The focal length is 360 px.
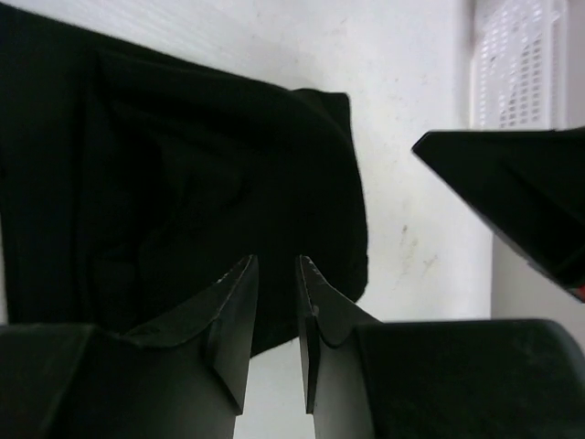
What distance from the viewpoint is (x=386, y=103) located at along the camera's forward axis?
35.7 cm

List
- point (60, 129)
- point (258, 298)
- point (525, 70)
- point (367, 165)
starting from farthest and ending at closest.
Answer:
1. point (525, 70)
2. point (367, 165)
3. point (258, 298)
4. point (60, 129)

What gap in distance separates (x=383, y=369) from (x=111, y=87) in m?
0.170

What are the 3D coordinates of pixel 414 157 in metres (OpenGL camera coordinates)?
(0.148, 0.077, -0.408)

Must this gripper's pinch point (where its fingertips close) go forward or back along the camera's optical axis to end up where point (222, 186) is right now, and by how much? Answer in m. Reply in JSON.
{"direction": "forward", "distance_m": 0.051}

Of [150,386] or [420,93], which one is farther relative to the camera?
[420,93]

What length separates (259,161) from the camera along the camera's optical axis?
223 mm

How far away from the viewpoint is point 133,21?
171 millimetres

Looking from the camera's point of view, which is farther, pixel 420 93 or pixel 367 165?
pixel 420 93

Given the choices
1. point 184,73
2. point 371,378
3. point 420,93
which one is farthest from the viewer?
point 420,93

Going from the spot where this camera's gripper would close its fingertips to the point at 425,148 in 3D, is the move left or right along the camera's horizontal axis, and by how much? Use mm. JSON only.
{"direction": "right", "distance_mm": 70}

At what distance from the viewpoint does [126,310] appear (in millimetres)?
167

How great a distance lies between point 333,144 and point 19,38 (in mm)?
187

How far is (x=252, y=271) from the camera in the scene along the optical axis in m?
0.142

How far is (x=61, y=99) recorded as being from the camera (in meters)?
0.146

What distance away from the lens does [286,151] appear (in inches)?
9.25

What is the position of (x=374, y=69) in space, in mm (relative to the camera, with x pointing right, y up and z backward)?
(85, 149, -339)

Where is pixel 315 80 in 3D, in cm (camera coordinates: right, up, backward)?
(2.3, 11.1, -27.4)

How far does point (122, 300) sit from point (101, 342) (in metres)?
0.142

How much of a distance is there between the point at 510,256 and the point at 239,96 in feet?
2.248

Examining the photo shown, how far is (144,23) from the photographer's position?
176 millimetres

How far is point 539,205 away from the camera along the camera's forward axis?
0.153 metres

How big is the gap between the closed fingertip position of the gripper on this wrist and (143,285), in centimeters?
7.0

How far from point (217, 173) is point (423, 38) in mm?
361

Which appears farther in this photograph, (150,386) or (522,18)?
(522,18)

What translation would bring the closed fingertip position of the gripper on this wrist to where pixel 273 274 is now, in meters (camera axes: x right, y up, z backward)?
(-0.003, -0.016, -0.084)

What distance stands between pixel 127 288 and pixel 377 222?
24.7 centimetres
